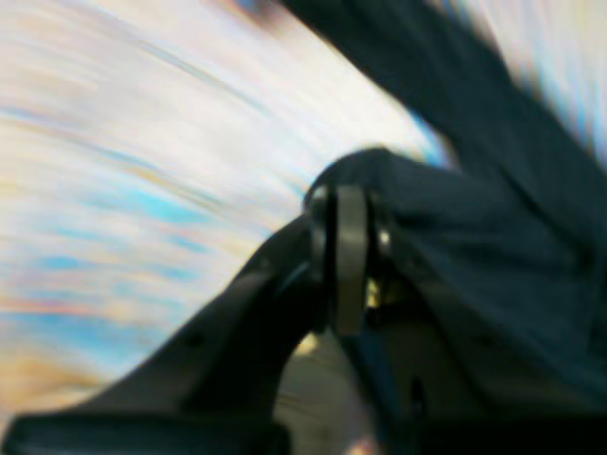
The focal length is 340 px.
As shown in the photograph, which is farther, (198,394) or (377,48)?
(377,48)

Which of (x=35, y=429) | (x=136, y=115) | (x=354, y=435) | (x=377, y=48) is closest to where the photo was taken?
(x=35, y=429)

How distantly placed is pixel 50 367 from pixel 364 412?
147 mm

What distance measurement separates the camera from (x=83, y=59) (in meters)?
0.205

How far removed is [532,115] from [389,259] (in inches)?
8.96

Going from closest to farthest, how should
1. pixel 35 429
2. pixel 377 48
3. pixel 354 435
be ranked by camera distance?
pixel 35 429 < pixel 354 435 < pixel 377 48

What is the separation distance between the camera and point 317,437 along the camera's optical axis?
164 millimetres

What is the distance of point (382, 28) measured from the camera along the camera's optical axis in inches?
9.55

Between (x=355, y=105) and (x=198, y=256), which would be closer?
(x=198, y=256)

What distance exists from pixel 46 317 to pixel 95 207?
5.6 cm

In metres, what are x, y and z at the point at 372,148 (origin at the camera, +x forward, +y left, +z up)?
(0.216, -0.044, 0.051)

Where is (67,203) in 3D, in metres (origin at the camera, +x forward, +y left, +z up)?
(0.188, 0.117, 0.012)

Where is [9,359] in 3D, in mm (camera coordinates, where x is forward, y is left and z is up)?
(169, 130, -60)

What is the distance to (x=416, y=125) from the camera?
0.224 meters

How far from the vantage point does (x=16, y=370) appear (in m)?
0.169

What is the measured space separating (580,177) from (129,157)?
0.971 feet

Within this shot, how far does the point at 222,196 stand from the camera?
7.84 inches

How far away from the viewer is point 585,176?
22.8 centimetres

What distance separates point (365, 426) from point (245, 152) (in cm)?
16.1

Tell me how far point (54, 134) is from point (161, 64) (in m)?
0.068

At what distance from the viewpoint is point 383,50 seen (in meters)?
0.239

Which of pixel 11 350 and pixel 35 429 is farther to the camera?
pixel 11 350

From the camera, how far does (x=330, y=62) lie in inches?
8.99
